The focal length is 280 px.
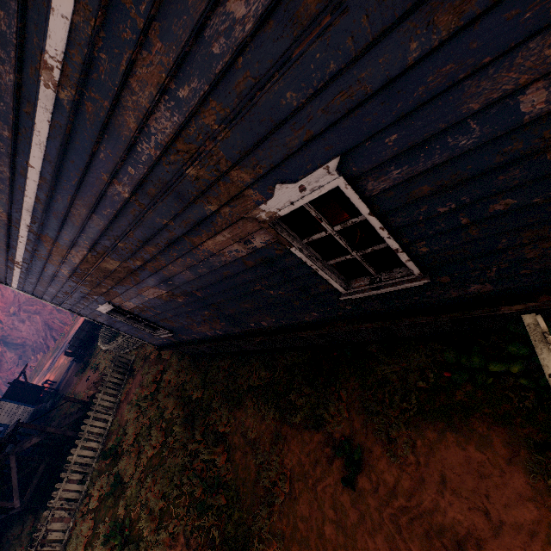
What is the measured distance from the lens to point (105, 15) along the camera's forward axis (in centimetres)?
155

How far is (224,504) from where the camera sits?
18.3 ft

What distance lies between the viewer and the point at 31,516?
12.0 meters

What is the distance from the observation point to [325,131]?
5.97ft

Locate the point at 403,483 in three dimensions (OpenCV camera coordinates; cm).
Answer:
(167, 271, 359)

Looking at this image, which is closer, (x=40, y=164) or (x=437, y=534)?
(x=40, y=164)

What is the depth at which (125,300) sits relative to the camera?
573 cm

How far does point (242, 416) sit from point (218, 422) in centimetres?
77

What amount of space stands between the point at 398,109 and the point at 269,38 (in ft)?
2.67

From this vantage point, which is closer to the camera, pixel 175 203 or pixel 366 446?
pixel 175 203

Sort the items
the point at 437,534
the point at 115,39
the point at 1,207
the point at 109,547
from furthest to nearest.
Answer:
the point at 109,547
the point at 1,207
the point at 437,534
the point at 115,39

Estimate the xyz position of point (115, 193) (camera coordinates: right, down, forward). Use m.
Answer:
(-1.65, -0.85, 2.85)

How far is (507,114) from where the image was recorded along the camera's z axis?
4.94ft

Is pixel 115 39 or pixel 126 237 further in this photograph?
pixel 126 237

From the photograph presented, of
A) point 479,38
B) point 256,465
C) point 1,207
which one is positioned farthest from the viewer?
point 256,465

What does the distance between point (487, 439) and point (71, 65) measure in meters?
5.19

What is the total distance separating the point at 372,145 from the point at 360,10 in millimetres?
696

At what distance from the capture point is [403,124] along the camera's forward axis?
65.9 inches

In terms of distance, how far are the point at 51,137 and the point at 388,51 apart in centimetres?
272

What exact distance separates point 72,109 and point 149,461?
29.6ft

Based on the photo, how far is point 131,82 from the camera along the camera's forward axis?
6.03 ft

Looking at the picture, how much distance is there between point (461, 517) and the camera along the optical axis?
3.04 m

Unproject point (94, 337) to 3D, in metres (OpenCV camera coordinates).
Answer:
(-15.05, 5.11, 22.88)
